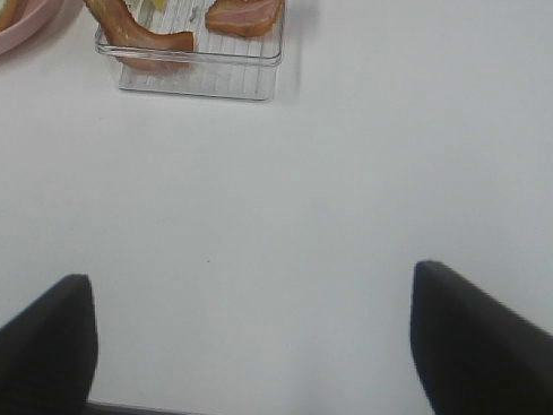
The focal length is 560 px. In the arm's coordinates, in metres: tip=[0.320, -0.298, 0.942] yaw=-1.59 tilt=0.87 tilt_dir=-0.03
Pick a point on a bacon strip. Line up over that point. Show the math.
Bacon strip: at (249, 17)
Spot straight below the gripper: (232, 408)
Offset right in the image ~ 0.012 m
Offset up in the image ~ 0.290 m
Image right, in the arm's axes = (cos(yaw), sin(yaw)) = (cos(-1.59), sin(-1.59)) = (-0.019, -1.000)
Image up, in the arm's axes = (-sin(yaw), cos(yaw)) = (1.000, -0.019)
Move = offset right * image right + offset up * image up = 0.012 * (-0.019, -1.000) + 0.290 * (1.000, -0.019) = (0.290, -0.018) m
Target = tip + move = (0.320, -0.298) + (0.290, -0.018) = (0.610, -0.316) m
Distance to move = sqrt(0.290**2 + (-0.018)**2) = 0.291 m
Lined up before the move (within 0.02 m)? 0.291 >= 0.02, so no
